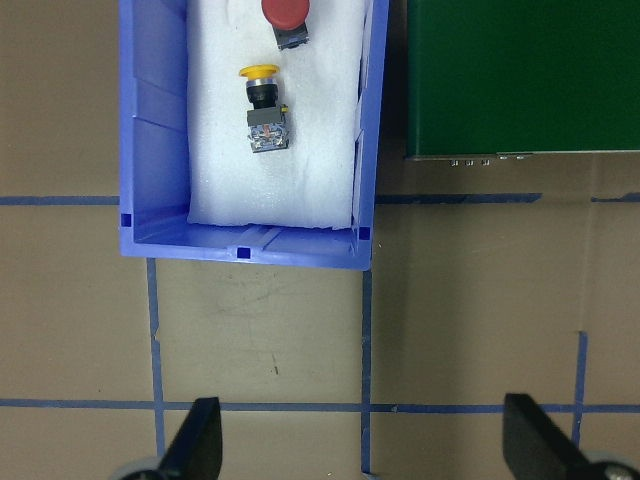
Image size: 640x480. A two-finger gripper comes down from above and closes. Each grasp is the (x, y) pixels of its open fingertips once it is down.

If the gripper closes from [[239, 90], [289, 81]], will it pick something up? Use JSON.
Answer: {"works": true}

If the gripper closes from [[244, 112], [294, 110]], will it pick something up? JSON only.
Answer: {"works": true}

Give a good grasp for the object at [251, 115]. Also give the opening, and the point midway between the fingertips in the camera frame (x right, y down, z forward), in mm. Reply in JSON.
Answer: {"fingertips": [[240, 115], [298, 108]], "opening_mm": 57, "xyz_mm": [-52, -126, 450]}

